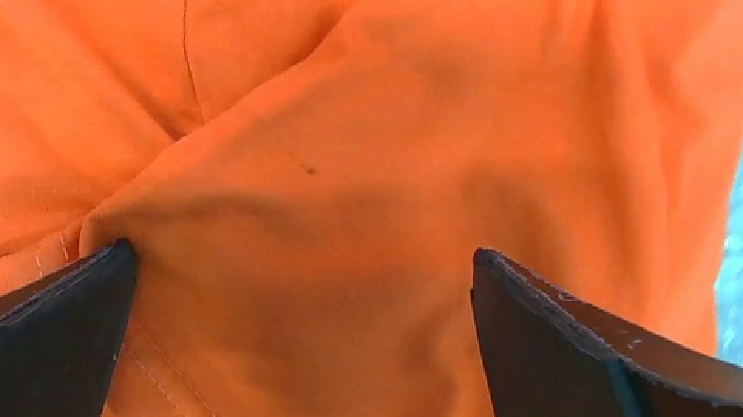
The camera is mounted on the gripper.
Operator: I need to center on the orange cloth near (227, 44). Shift left or right? Return JSON.
Robot: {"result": "left"}
Operator: What's the camera's distance to the orange cloth? (Unit: cm) Return JSON.
Robot: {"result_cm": 14.6}
